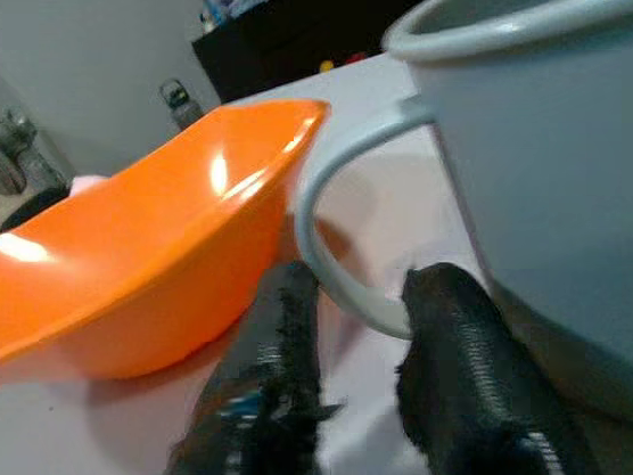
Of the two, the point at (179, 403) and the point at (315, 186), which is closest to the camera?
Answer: The point at (315, 186).
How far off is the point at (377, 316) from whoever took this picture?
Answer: Roughly 4.6 inches.
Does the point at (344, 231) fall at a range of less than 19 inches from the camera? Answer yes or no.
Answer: Yes.
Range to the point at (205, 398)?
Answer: Roughly 2.6 inches.
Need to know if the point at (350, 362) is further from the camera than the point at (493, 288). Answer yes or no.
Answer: Yes.
